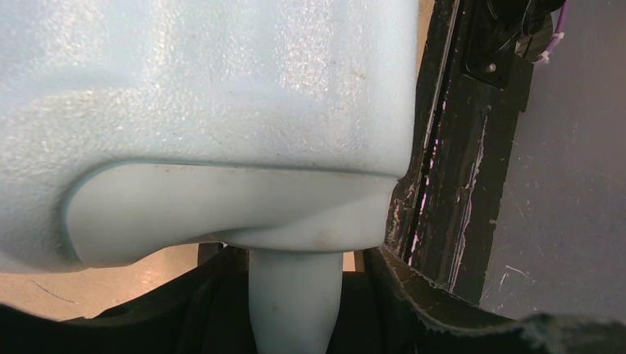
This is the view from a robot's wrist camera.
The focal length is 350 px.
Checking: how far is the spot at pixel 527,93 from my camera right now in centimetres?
44
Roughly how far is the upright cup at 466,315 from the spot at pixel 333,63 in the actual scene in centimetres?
not in frame
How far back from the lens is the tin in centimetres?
not in this picture
